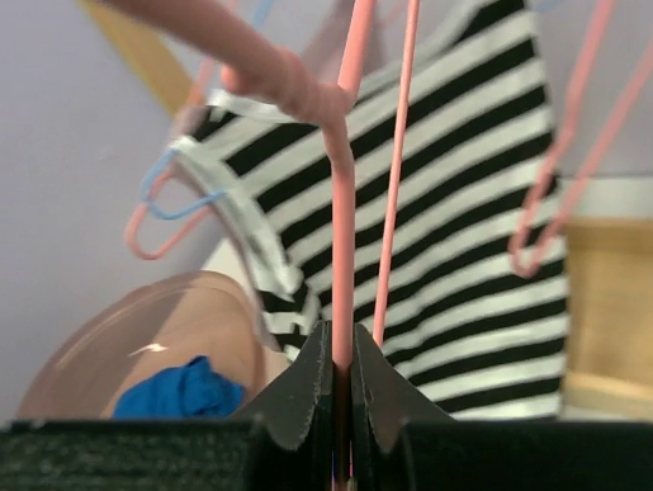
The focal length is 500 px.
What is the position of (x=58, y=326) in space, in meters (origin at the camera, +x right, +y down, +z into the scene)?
(-0.446, 0.136, 0.837)

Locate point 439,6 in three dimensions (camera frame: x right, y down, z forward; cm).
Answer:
(14.4, -30.2, 63.6)

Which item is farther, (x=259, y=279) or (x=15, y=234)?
(x=15, y=234)

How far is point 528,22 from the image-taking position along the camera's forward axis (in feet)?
1.31

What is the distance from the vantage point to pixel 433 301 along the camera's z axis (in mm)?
490

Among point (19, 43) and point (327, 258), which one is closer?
point (327, 258)

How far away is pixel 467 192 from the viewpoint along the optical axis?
44.9cm

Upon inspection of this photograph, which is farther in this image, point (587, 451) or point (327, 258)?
point (327, 258)

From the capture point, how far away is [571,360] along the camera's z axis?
54.9cm

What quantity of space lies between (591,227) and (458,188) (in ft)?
0.90

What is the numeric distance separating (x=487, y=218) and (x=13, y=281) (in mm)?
716

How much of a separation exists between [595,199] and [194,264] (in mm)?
763

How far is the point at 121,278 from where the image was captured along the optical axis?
92.5 cm

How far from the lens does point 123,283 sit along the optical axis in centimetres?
93.0

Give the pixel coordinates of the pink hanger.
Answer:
(342, 216)

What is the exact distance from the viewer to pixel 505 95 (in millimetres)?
417

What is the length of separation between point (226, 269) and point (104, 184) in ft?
0.86

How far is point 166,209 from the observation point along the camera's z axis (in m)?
1.00
